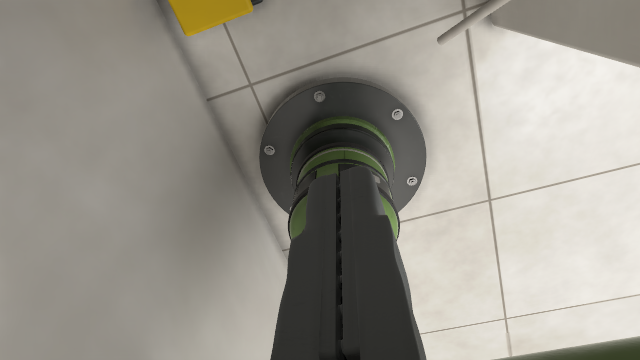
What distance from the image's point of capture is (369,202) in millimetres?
102

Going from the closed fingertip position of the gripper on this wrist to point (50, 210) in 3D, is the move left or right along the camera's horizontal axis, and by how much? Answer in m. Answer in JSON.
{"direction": "left", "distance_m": 0.321}

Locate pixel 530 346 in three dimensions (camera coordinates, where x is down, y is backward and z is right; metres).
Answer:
(0.596, -1.268, 0.754)

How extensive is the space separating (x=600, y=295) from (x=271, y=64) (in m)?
1.24

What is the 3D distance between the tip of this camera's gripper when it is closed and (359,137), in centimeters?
65.2

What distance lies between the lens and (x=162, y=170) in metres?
0.63

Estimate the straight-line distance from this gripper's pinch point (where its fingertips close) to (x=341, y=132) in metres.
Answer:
0.65

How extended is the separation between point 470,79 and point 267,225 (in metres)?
0.66

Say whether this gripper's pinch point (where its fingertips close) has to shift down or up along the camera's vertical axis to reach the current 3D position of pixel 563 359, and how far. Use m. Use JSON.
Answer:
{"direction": "down", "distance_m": 0.024}

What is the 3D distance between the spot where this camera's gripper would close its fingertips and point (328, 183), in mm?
28

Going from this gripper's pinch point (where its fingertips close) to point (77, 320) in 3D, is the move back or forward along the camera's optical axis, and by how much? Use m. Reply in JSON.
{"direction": "forward", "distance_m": 0.258}

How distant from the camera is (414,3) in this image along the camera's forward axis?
750mm

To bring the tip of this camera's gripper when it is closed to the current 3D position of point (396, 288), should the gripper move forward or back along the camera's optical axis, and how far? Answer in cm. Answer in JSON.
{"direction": "back", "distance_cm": 7.4}

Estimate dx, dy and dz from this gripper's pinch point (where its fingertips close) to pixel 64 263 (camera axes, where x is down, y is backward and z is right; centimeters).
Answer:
(9.9, -26.1, -30.4)

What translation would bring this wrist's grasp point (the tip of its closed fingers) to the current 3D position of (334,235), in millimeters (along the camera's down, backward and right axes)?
(18, 52, -7)

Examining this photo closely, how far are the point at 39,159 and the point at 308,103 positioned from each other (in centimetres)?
52.8

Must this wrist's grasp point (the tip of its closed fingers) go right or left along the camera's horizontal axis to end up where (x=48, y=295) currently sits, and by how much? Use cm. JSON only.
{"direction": "left", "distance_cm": 30.2}

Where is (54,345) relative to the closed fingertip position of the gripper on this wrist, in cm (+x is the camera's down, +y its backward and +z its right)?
(17.7, -22.6, -29.0)

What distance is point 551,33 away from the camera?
541 mm

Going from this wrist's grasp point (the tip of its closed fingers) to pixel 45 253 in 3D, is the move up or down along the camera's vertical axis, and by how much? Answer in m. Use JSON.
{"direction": "down", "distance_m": 0.084}
